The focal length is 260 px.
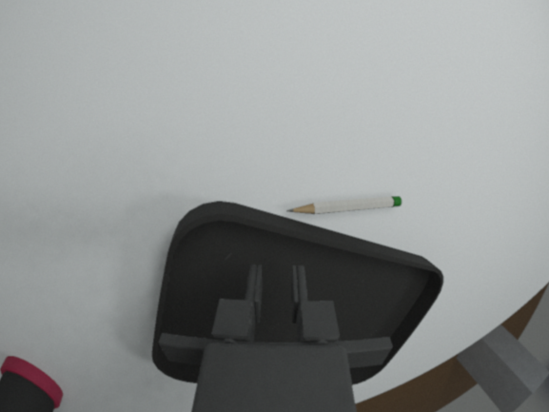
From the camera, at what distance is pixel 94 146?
127 millimetres

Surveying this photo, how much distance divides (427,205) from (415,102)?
0.08 m

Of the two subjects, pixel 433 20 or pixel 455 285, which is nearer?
pixel 433 20

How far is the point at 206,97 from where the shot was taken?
133mm

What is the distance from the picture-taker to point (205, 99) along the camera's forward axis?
13.4 centimetres

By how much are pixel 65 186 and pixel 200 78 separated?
10.8 cm

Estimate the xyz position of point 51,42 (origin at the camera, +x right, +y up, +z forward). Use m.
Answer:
(-0.135, 0.101, 0.096)

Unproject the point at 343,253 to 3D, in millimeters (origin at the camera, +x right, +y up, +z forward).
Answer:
(50, -34, 185)

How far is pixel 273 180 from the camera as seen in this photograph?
0.16 m

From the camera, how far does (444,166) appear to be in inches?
7.20

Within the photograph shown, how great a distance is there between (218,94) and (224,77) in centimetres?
1.0

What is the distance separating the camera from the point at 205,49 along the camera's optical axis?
0.405ft

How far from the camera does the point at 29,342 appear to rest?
0.518 ft

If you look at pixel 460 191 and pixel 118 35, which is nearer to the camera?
pixel 118 35

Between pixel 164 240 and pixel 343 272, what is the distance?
5.18 inches

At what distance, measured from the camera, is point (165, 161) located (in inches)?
5.52

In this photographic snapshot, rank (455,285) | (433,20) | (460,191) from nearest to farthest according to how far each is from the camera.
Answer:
1. (433,20)
2. (460,191)
3. (455,285)
